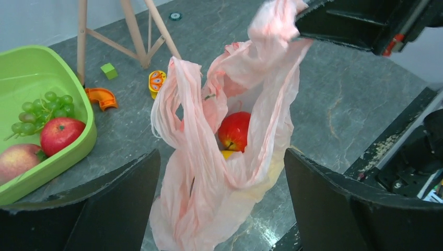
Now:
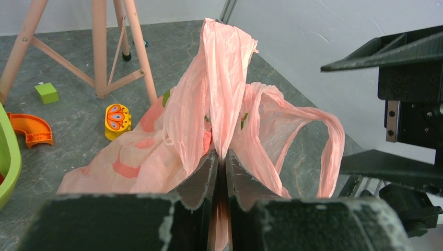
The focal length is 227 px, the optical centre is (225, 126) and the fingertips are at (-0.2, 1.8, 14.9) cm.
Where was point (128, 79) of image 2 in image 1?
[156, 46]
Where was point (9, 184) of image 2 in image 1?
[87, 130]
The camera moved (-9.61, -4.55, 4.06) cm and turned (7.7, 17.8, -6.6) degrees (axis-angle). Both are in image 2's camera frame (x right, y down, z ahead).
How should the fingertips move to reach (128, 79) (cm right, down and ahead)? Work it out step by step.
Match in image 1: (156, 46)
Lens distortion: small
With the camera's turn undone = (156, 46) rotated by (-7.7, -17.8, 6.6) degrees = (83, 57)
Disparity in x = 83 - 128 = -45 px
Pixels from centre = 83 - 225 = -142 px
Depth = (focal length · move right - pixels from centre · move ahead) / disparity = (227 · (-9.61) - (-142) · 4.06) / (-45) = (-2181.47 - (-576.52)) / (-45) = -1604.95 / (-45) = 35.7 cm
Right of the camera = (x - centre x) · depth / focal length = (128 - 225) · 35.7 / 227 = -15.3 cm
Down from the camera = (y - centre y) · depth / focal length = (79 - 126) · 35.7 / 227 = -7.4 cm
Offset = (right, down, depth) - fingertips = (-15.3, -7.4, 35.7) - (-0.2, 1.8, 14.9) = (-15.1, -9.2, 20.8) cm
Would closing now pinch that exact spot? no
